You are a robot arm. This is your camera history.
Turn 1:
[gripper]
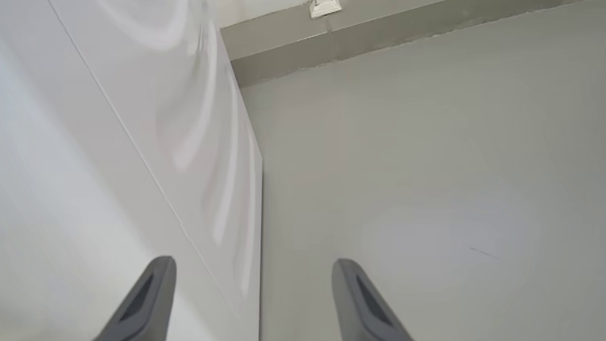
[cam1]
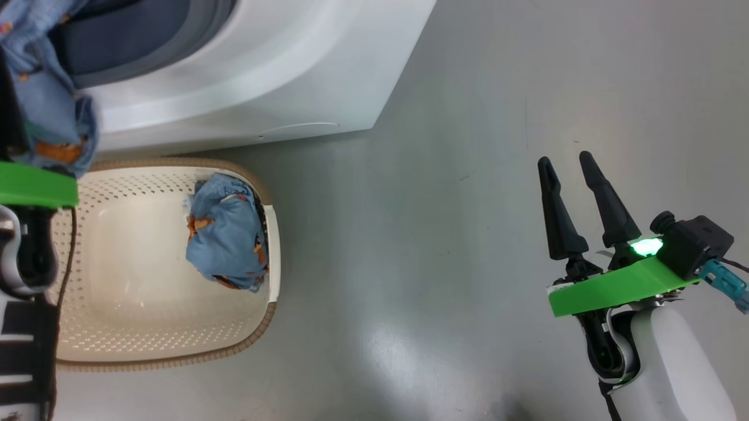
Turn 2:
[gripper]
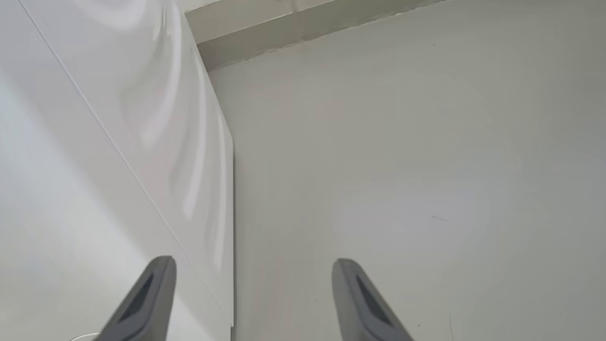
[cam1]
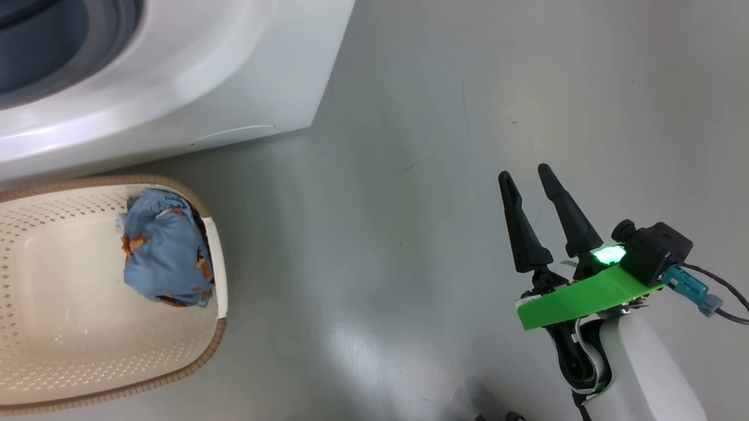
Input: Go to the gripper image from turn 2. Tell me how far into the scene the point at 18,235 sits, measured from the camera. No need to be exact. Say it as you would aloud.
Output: Ten inches
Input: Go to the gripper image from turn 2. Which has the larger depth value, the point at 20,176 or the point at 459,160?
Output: The point at 459,160
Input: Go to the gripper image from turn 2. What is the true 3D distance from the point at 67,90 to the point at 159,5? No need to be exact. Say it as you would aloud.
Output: Ten inches
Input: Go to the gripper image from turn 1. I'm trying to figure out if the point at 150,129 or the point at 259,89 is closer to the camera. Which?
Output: The point at 150,129
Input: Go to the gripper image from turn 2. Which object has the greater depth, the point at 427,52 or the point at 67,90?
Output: The point at 427,52
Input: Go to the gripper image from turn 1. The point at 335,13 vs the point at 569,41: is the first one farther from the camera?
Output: Yep
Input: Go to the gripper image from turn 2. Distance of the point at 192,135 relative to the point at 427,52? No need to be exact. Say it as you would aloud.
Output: Twenty-one inches
